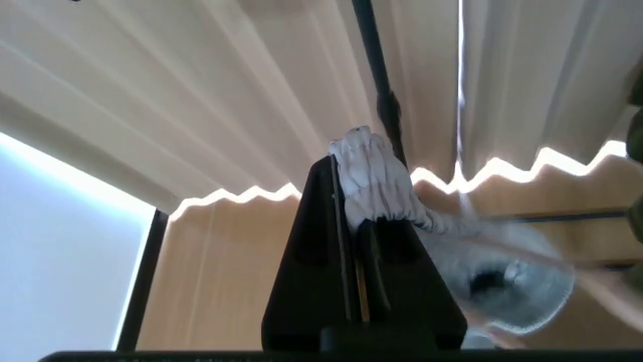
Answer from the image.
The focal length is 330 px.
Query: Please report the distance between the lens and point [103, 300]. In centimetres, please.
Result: 140.2 centimetres
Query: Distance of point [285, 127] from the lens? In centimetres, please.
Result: 104.5 centimetres
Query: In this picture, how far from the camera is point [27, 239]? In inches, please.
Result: 45.3 inches
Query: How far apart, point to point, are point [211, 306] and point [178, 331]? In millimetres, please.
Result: 190 millimetres
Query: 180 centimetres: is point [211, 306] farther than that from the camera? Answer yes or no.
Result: no
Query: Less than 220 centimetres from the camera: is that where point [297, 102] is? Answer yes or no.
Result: yes
